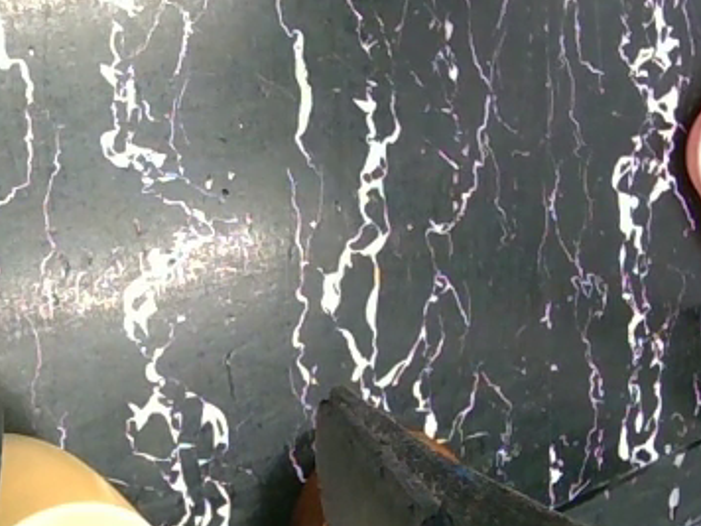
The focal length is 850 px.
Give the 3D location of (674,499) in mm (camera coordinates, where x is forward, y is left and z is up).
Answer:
(659, -225, -169)

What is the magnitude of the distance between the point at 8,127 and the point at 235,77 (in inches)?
4.23

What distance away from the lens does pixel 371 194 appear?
0.447 meters

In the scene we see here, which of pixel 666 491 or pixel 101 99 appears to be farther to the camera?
pixel 666 491

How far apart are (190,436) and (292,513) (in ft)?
0.267

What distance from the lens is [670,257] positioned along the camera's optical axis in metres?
0.600

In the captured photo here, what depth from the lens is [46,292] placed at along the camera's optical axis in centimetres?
35.0

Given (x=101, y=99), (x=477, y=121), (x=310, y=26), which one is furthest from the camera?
(x=477, y=121)

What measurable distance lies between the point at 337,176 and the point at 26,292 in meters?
0.165

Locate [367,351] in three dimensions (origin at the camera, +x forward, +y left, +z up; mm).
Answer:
(463, -7, -47)

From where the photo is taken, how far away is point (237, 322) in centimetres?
41.1

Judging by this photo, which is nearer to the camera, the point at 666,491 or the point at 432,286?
the point at 432,286

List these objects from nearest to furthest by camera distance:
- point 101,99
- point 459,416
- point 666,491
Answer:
point 101,99
point 459,416
point 666,491

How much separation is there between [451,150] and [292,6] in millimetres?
123

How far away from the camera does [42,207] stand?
1.124 ft

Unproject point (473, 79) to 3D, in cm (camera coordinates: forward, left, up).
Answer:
(47.3, -6.1, 9.6)

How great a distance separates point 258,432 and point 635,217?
28.4 centimetres

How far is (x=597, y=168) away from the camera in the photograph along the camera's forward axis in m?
0.544

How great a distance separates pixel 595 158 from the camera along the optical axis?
1.778 feet

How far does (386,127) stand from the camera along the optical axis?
44.5 centimetres

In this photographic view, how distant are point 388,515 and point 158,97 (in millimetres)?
298

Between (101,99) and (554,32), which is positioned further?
(554,32)

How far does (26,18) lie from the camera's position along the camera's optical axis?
32.6cm
